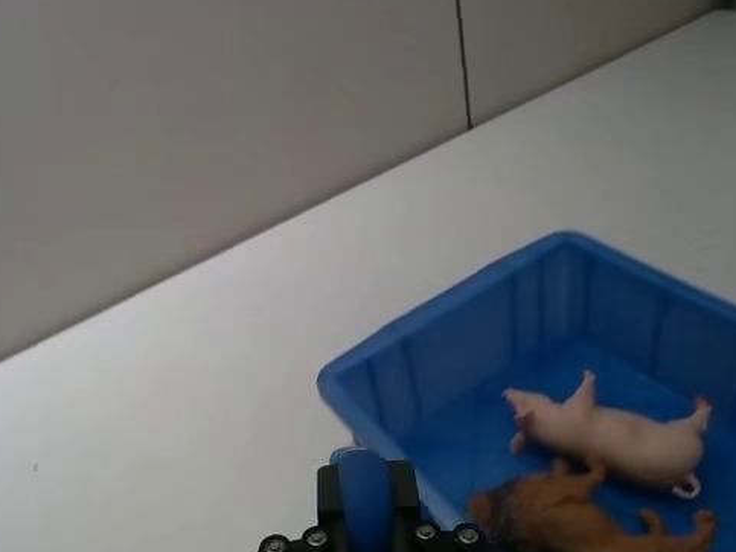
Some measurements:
the spot at pixel (471, 346) further than 0.1 m from cam
1. Yes
2. No
1. Yes
What is the distance between the camera and the spot at pixel (168, 401)?
1. 0.396 m
2. 0.269 m
1. 0.396 m
Is the separation between the spot at pixel (416, 20) and the camera under 0.92 m?
1. No
2. Yes
2. Yes
Estimate how far from the lens the spot at pixel (375, 118) is.
1. 1.236 m
2. 0.279 m
3. 0.587 m
3. 0.587 m
Who's closer to the camera, the spot at pixel (584, 180) or the spot at pixel (159, 337)?
1. the spot at pixel (159, 337)
2. the spot at pixel (584, 180)
1. the spot at pixel (159, 337)
How far away does the spot at pixel (640, 485) sit from the point where this was shot?
1. 0.624 m
2. 0.292 m
2. 0.292 m
